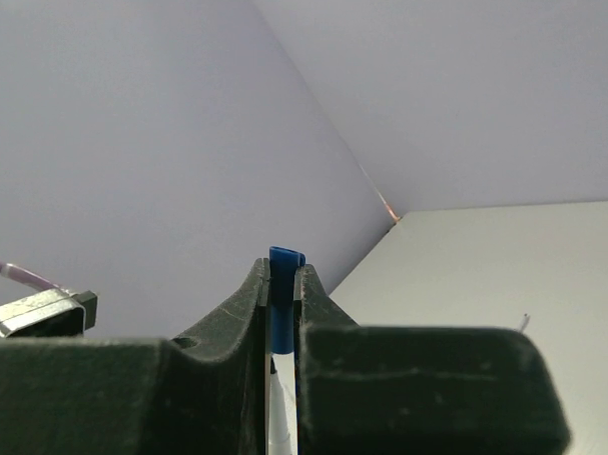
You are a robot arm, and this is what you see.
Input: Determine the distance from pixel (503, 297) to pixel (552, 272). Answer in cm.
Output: Roughly 8 centimetres.
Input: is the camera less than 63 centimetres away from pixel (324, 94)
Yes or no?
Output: No.
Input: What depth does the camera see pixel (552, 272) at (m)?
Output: Roughly 0.57 metres.
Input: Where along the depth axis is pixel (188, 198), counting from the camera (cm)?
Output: Roughly 79 centimetres.
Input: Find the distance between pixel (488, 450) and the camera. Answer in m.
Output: Roughly 0.03 metres.
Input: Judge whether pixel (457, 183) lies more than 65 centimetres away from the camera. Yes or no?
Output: Yes.
